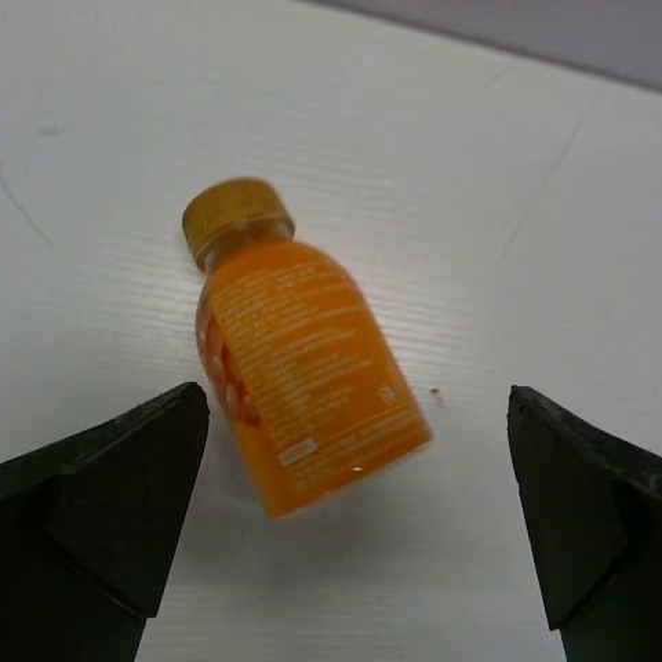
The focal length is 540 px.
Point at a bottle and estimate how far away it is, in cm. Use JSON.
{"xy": [319, 403], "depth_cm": 16.1}
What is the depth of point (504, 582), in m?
0.24
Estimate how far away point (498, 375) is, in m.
0.25
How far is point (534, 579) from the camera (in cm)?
24.4
